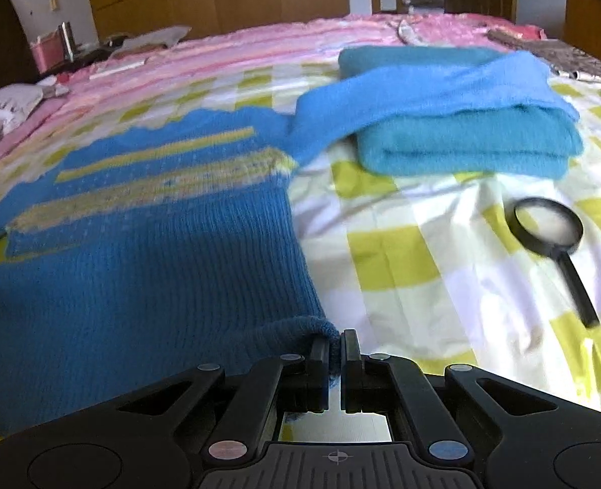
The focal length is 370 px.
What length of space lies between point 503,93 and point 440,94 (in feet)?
0.196

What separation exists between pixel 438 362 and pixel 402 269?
7.2cm

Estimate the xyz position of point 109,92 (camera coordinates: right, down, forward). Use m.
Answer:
(-0.532, -0.411, 0.875)

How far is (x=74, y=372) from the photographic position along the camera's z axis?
0.599 feet

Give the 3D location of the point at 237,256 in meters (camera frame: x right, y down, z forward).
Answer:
(-0.037, 0.007, 0.222)

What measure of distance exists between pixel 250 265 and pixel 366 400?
0.451 feet

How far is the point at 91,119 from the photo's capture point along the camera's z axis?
653mm

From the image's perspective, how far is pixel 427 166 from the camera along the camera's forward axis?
318 millimetres

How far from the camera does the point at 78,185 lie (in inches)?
15.89

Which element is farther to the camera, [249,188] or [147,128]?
[147,128]

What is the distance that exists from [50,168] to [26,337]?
0.388m

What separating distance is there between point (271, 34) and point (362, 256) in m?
1.010

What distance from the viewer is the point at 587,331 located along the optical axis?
17.3 centimetres

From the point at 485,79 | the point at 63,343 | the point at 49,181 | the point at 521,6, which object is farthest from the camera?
the point at 521,6

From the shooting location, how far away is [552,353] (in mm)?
170

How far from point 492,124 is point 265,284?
239mm

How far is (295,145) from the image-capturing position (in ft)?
1.132

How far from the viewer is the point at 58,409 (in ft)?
0.549

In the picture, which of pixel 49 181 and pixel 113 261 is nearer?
pixel 113 261

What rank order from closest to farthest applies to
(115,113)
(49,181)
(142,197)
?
1. (142,197)
2. (49,181)
3. (115,113)

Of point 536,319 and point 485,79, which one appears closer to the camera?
point 536,319

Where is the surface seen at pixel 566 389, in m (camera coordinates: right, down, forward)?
(0.142, 0.079, 0.155)

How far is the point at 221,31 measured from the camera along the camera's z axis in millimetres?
2082
